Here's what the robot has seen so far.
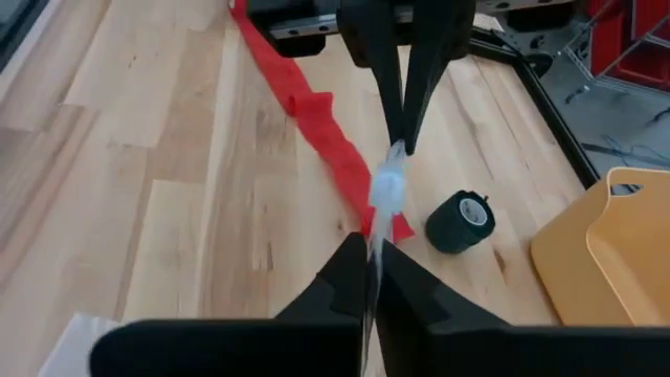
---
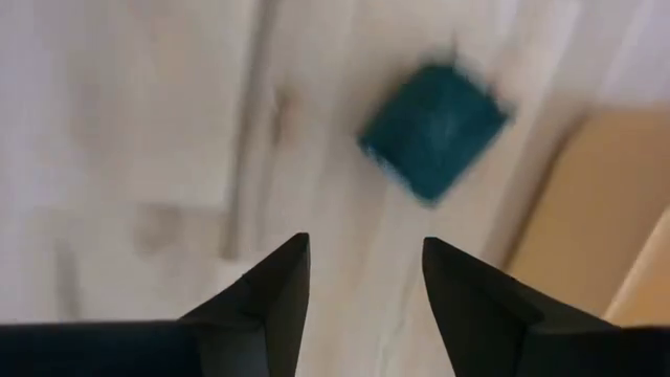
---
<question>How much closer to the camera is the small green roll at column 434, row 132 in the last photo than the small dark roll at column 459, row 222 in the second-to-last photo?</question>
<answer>0.161 metres</answer>
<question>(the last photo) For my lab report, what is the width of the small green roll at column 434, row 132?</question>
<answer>approximately 0.055 metres</answer>
